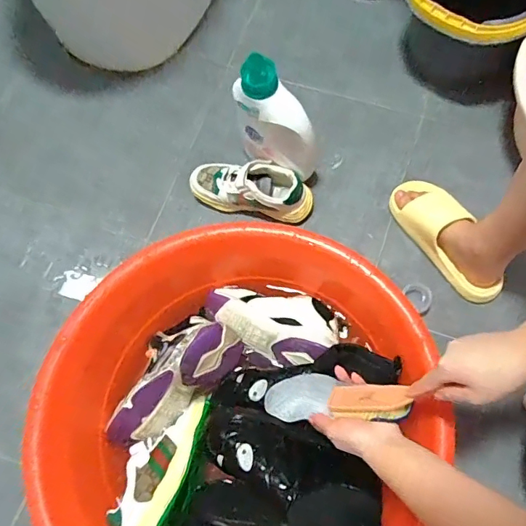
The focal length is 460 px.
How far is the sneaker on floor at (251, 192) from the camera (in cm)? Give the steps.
Opposite edges: (188, 178), (313, 199)
Real size across the view ≈ 22.3 cm
Apparent size = sqrt((313 - 188)^2 + (199 - 178)^2) = 127 px
Depth = focal length * real size / apparent size = 460 * 22.3 / 127 = 80.8 cm
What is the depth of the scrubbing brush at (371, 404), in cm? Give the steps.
Opposite edges: (328, 400), (412, 403)
Real size across the view ≈ 10.2 cm
Apparent size = sqrt((412 - 328)^2 + (403 - 400)^2) = 84 px
Depth = focal length * real size / apparent size = 460 * 10.2 / 84 = 55.9 cm
